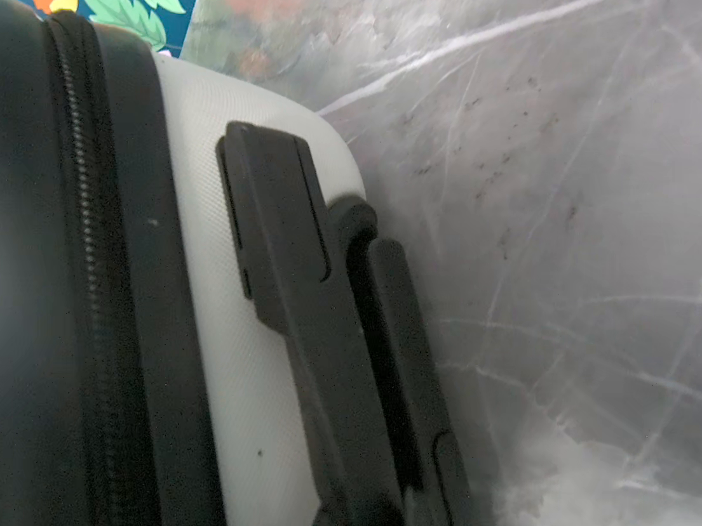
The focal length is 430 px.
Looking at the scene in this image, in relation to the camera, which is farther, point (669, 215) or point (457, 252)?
point (457, 252)

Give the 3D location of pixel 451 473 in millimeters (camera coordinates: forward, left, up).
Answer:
(112, -27, -53)

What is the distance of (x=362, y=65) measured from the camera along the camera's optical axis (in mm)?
200

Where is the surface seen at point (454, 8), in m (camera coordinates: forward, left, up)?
(0.158, -0.038, 0.087)

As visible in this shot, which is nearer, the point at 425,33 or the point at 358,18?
the point at 425,33

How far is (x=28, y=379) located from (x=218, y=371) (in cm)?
3.3

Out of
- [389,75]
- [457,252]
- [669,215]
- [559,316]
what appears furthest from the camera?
[389,75]

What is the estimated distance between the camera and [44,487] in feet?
0.237

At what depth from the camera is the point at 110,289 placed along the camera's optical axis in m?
0.089

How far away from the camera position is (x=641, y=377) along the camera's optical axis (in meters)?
0.109

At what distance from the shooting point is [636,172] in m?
0.111

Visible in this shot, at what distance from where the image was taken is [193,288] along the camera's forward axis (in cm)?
9.9

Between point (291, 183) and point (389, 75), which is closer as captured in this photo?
point (291, 183)

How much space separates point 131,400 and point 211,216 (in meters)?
0.044

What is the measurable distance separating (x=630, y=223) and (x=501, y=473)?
0.280 feet

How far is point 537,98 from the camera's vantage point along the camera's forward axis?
0.133 metres

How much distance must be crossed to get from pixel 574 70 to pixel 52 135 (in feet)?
0.442

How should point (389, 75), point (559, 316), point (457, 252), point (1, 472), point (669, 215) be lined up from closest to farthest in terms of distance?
1. point (1, 472)
2. point (669, 215)
3. point (559, 316)
4. point (457, 252)
5. point (389, 75)

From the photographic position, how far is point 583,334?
0.397 feet

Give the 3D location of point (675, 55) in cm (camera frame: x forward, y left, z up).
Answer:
(10.5, -8.1, 4.8)

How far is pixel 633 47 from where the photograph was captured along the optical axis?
0.112 m

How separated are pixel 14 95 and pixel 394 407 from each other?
0.109 m

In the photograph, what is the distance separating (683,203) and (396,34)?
12.7 cm
